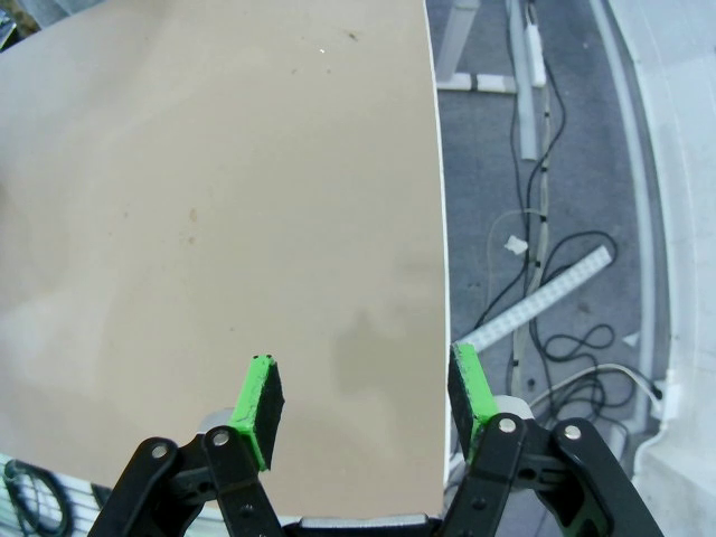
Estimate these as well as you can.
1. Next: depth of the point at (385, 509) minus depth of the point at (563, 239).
-842mm
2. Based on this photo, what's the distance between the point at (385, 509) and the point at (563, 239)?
1106mm
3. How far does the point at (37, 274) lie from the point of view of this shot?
355mm
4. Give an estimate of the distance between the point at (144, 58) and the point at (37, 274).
268mm
